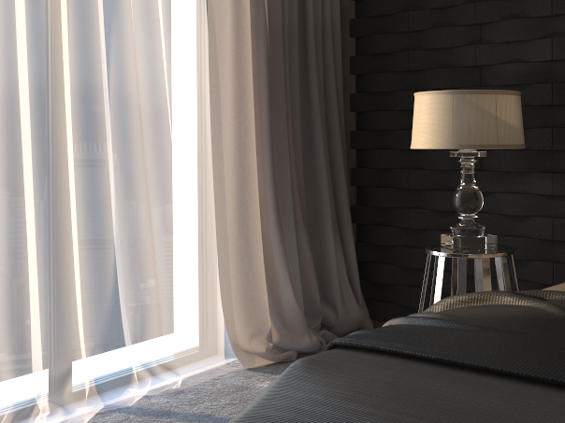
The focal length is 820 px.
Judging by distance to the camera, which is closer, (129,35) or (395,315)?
(129,35)

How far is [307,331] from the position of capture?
3.98m

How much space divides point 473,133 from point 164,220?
1.35 m

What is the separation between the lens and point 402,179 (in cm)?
414

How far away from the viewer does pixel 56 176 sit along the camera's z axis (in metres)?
3.05

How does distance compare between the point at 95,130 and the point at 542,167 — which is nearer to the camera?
the point at 95,130

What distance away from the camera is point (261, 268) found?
387 cm

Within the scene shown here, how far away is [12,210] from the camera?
294 centimetres

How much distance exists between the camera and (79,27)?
3152 millimetres

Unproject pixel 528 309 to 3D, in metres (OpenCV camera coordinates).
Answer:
(0.61, 0.24, 2.00)

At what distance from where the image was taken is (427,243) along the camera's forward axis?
4.07 m

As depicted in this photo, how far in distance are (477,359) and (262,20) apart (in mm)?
2537

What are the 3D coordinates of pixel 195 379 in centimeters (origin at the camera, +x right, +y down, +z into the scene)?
(-37, 73, 372)

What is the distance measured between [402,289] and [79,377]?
5.58 ft

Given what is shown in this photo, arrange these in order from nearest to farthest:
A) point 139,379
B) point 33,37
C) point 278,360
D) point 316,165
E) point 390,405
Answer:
1. point 390,405
2. point 33,37
3. point 139,379
4. point 278,360
5. point 316,165

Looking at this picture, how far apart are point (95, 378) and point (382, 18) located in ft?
7.31

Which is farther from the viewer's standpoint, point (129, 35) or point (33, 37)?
point (129, 35)

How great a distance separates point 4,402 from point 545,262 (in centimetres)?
223

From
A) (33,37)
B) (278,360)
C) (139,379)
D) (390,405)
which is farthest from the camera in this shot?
(278,360)

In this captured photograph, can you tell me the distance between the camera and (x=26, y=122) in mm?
2917

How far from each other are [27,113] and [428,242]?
203 cm

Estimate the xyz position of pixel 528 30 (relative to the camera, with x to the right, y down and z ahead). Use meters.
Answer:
(1.10, -0.81, 3.56)

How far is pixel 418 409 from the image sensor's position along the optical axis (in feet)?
5.06
